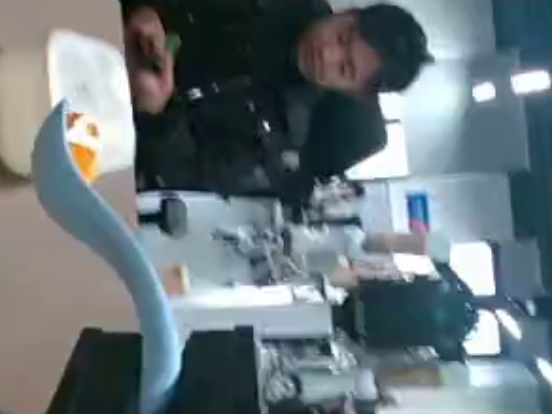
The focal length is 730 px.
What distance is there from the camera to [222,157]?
1665 mm

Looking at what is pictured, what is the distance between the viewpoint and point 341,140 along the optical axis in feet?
5.983

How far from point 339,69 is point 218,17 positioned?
29.3 centimetres

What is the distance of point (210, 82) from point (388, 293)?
114.1 centimetres

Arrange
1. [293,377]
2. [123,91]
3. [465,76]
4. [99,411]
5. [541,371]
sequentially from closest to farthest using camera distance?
[99,411] → [123,91] → [293,377] → [465,76] → [541,371]

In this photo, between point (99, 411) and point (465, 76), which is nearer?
point (99, 411)

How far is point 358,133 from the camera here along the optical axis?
1812 millimetres

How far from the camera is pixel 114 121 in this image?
26.66 inches

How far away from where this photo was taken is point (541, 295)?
24.861ft

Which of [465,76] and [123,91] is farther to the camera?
[465,76]

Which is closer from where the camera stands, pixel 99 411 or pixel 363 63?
pixel 99 411

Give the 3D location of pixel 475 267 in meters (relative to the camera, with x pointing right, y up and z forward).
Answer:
(1.981, -0.587, 7.614)

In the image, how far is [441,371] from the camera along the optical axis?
2.530m

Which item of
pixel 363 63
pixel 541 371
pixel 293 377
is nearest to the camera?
pixel 363 63

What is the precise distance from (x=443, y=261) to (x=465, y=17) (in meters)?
4.920

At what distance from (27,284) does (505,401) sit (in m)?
7.924

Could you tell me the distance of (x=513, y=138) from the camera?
7.157 m

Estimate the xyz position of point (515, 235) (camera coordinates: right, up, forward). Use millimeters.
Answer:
(2340, -261, 7482)

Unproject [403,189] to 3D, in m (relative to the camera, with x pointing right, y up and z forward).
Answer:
(1.253, 0.184, 7.425)

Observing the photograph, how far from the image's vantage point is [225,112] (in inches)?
64.30

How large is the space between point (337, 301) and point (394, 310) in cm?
21.2

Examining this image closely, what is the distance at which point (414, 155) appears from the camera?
727.1 cm

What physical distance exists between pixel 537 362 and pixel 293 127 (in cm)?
665.9
